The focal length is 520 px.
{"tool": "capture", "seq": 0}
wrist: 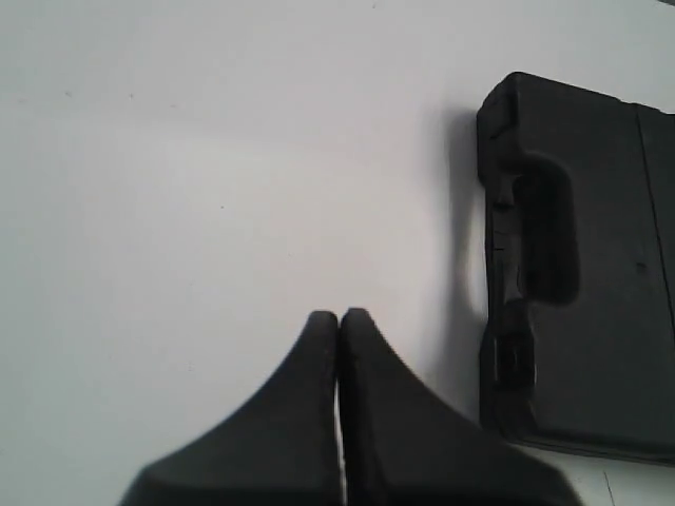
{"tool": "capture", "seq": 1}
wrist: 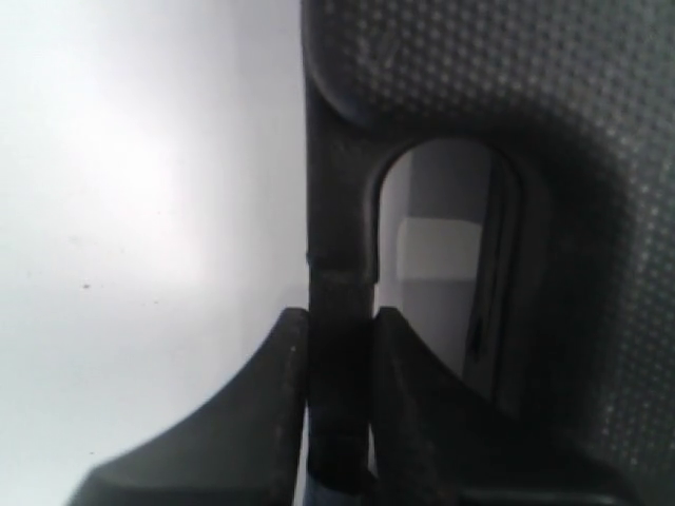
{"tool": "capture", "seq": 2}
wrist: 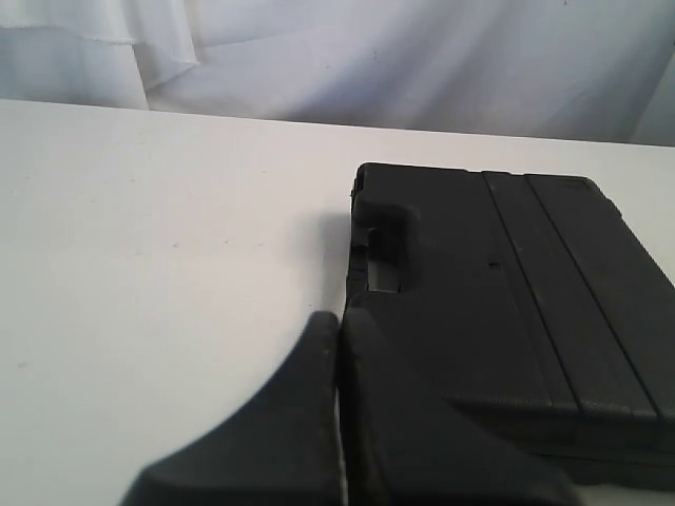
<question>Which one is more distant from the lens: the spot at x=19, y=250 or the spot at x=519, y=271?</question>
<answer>spot at x=19, y=250</answer>
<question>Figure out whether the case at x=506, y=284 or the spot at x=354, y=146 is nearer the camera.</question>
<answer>case at x=506, y=284</answer>
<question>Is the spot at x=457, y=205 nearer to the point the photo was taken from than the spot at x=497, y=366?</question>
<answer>no</answer>
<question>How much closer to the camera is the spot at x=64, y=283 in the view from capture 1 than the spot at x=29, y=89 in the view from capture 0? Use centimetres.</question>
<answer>22.9</answer>
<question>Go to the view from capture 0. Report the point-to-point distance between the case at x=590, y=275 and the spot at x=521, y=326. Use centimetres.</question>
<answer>6.5</answer>
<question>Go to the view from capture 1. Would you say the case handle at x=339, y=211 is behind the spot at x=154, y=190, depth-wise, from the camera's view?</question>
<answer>no</answer>
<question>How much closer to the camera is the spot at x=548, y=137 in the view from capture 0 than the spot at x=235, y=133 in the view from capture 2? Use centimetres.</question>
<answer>25.7</answer>
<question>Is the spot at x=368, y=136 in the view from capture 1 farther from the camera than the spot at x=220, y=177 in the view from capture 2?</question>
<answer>no</answer>
